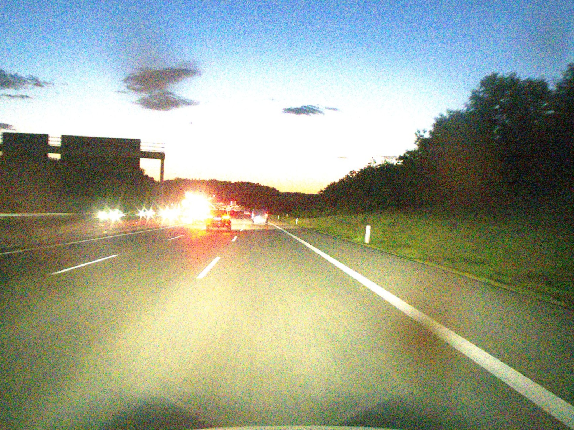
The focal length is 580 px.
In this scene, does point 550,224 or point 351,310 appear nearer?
point 351,310

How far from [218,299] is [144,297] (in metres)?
1.31

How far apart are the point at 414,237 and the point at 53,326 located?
28.2 m

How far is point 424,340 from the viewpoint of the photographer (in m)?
7.19

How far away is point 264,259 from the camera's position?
19.1m

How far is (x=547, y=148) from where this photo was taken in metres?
46.0

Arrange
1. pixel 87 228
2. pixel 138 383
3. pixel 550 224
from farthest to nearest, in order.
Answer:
pixel 87 228 → pixel 550 224 → pixel 138 383

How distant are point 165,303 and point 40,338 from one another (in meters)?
2.86

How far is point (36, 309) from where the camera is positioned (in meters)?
8.73

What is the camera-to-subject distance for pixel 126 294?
10.5 meters

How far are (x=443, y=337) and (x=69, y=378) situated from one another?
4.50m

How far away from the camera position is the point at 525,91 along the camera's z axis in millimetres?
73276

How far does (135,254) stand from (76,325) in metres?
12.5

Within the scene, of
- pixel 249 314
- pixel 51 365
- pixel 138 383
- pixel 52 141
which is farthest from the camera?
pixel 52 141

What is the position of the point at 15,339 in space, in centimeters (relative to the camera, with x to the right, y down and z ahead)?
(-318, 140, 672)

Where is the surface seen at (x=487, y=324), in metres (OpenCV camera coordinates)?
(2.83, 1.48, 8.25)

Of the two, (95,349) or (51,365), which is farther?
(95,349)

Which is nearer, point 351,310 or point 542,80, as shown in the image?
point 351,310

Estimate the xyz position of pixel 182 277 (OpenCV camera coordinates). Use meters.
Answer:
(-2.46, 1.39, 13.50)

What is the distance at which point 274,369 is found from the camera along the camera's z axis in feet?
18.4

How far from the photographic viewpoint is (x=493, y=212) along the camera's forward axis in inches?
1149

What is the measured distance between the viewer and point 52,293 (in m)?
10.4

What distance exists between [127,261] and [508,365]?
44.0 feet
